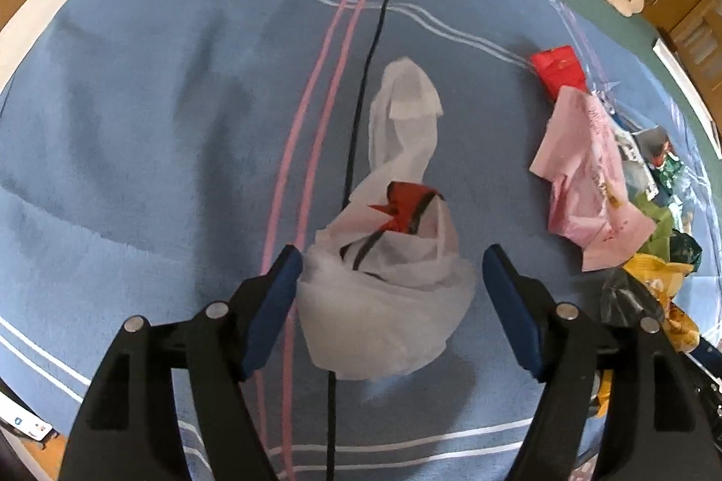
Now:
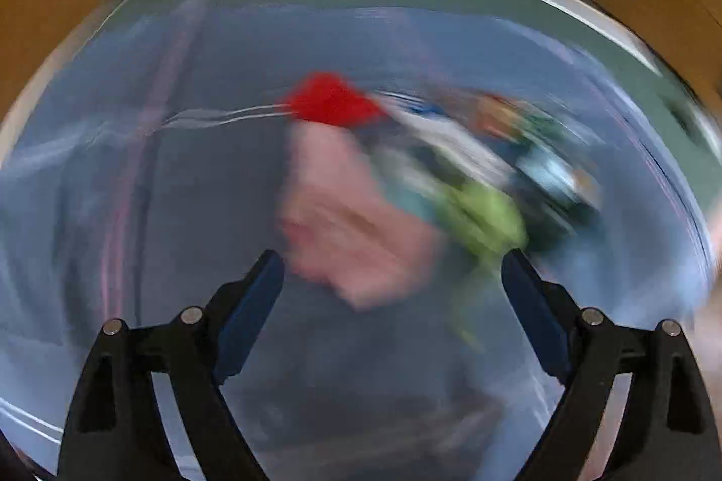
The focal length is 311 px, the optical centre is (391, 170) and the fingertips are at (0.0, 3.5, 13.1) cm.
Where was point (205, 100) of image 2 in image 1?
[425, 6]
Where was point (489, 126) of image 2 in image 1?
[646, 152]
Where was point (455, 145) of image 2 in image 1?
[634, 157]
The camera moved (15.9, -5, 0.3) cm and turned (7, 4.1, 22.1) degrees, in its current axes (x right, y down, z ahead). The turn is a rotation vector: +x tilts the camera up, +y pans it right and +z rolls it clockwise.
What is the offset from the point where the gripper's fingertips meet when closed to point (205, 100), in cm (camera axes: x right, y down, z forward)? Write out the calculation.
Match in image 1: (425, 6)
Lens distortion: too large to triangulate
Estimated depth: about 28.0 cm
Right of the camera: about -19.6 cm
Down from the camera: about -7.4 cm
Offset = (right, down, depth) - fingertips = (-19.6, -7.4, 28.0) - (0.0, 3.5, 13.1) = (-19.6, -10.9, 14.9) cm
Between the fingers? no
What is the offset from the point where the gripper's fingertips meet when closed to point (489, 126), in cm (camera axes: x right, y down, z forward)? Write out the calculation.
Match in image 1: (646, 152)
Lens distortion: too large to triangulate
Estimated depth: about 27.5 cm
Right of the camera: about 9.1 cm
Down from the camera: about -4.1 cm
Offset = (right, down, depth) - fingertips = (9.1, -4.1, 27.5) - (0.0, 3.5, 13.1) = (9.1, -7.6, 14.4) cm
Between the fingers? no
